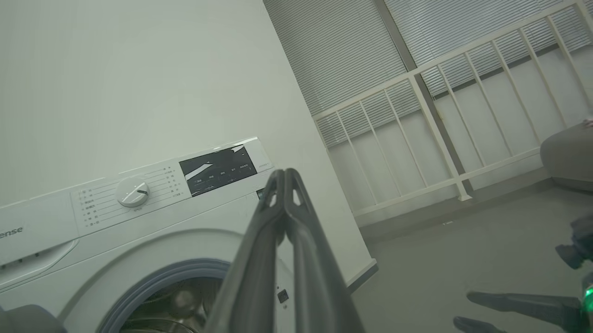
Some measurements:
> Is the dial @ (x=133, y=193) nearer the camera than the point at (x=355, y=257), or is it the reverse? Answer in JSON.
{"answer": "dial @ (x=133, y=193)"}
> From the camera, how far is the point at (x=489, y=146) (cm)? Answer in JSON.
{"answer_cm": 178.8}
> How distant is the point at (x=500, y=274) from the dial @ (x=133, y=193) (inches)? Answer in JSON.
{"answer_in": 54.1}
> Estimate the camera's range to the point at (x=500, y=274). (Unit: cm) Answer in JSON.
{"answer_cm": 93.4}
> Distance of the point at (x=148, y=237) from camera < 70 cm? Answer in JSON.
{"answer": true}
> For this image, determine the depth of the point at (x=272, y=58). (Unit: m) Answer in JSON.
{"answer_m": 1.361}
